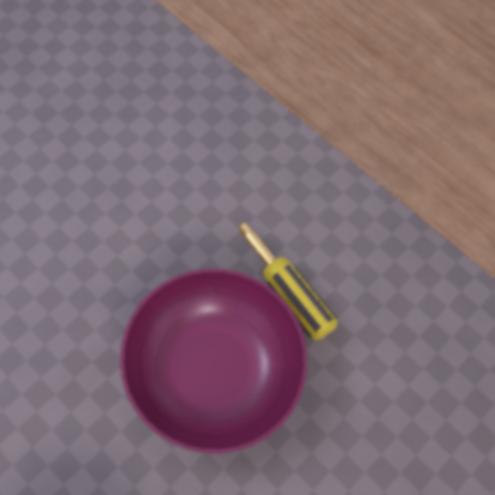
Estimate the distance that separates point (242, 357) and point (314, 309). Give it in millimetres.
Roughly 68 mm.
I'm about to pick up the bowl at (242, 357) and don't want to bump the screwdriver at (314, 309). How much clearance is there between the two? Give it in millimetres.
Roughly 15 mm.
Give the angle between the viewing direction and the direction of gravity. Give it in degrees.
Roughly 24°.
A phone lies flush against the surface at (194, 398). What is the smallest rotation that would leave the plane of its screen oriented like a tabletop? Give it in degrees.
Roughly 2°.
